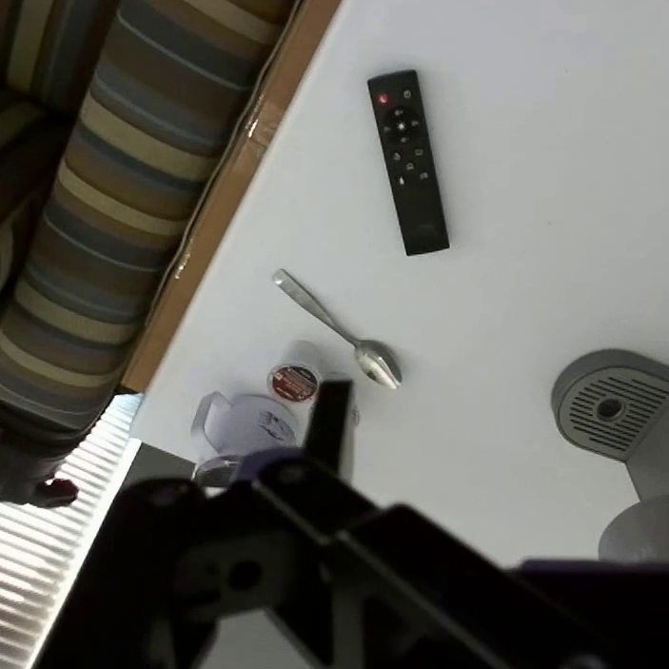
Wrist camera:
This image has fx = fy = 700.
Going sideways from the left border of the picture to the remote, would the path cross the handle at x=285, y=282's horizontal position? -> Yes.
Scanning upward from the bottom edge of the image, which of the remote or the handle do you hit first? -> The handle.
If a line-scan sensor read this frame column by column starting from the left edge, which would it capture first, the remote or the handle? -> The handle.
